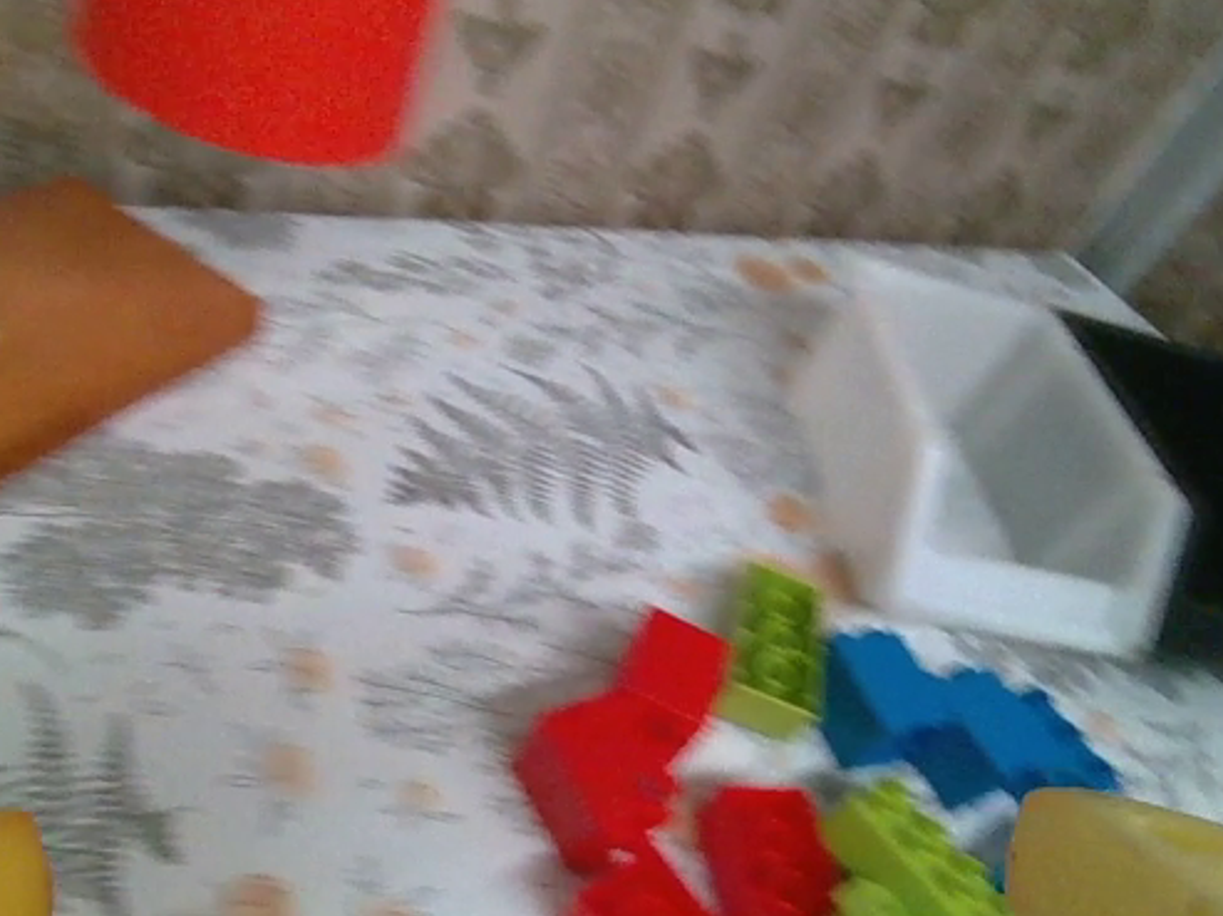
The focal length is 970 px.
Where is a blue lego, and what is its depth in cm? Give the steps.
Location: (881, 698)
Edges: (886, 631), (886, 760)
Apparent span = 760 - 631 = 129 px
True span ≈ 4.7 cm
Depth = focal length * true span / apparent span = 970 * 4.7 / 129 = 35.3 cm
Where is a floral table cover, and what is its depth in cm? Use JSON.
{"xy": [254, 636], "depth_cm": 31.9}
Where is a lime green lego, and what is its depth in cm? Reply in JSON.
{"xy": [881, 840], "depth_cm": 30.0}
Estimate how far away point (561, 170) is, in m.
0.556
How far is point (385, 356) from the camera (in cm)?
43.9
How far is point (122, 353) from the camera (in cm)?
36.9
